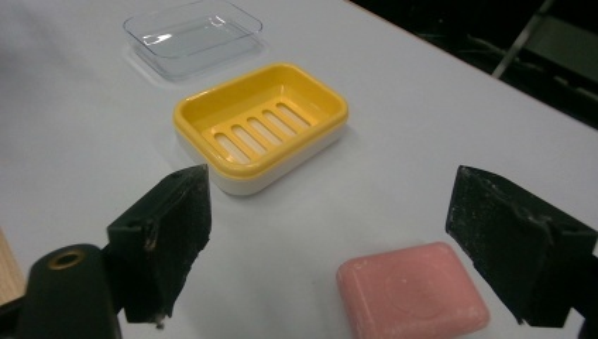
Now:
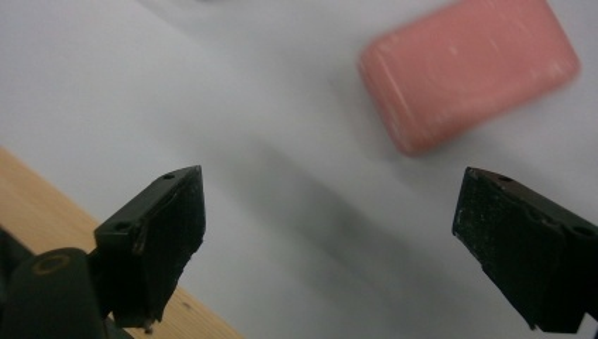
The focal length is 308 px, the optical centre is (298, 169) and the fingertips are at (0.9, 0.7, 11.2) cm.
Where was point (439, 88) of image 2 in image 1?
[394, 306]
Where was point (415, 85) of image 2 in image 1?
[377, 299]
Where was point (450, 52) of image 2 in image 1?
[402, 281]
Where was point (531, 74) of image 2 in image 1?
[457, 312]
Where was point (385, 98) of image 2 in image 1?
[355, 304]
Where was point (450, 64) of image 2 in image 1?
[402, 290]
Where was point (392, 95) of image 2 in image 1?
[360, 304]
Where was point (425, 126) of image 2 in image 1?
[383, 335]
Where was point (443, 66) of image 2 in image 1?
[397, 290]
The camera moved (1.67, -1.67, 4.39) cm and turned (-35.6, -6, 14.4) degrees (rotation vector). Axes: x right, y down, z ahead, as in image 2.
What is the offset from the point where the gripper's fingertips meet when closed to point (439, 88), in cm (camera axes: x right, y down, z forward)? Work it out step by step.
Match in image 1: (394, 306)
Lens distortion: small, but the point shifts too little to triangulate reliably
Estimated depth: about 12.3 cm
Right of the camera = (x - centre x) * depth / focal length = (439 - 298) * 12.3 / 308 = 5.6 cm
Down from the camera = (y - centre y) * depth / focal length = (88 - 169) * 12.3 / 308 = -3.2 cm
Offset = (right, down, depth) - fingertips = (5.6, -3.2, 12.3) - (0.9, 0.7, 11.2) = (4.7, -3.9, 1.1) cm
Between the fingers? no
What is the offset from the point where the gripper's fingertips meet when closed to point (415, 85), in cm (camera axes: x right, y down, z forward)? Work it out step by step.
Match in image 1: (377, 299)
Lens distortion: small, but the point shifts too little to triangulate reliably
Estimated depth: about 12.4 cm
Right of the camera = (x - centre x) * depth / focal length = (415 - 298) * 12.4 / 308 = 4.7 cm
Down from the camera = (y - centre y) * depth / focal length = (85 - 169) * 12.4 / 308 = -3.4 cm
Offset = (right, down, depth) - fingertips = (4.7, -3.4, 12.4) - (0.9, 0.7, 11.2) = (3.8, -4.1, 1.2) cm
Between the fingers? no
